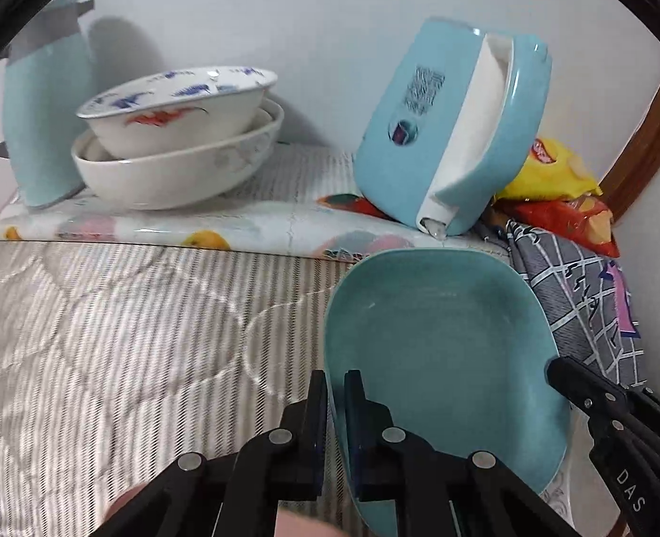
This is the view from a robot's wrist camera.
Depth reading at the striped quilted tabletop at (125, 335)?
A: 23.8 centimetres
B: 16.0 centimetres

B

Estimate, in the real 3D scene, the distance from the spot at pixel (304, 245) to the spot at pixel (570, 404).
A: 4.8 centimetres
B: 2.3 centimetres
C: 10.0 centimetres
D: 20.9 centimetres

D

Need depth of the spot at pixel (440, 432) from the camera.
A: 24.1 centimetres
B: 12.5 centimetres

B

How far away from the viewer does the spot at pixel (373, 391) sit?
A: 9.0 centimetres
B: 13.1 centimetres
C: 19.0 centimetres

B

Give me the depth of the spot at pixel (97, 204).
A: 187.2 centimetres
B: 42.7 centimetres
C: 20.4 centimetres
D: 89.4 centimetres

C

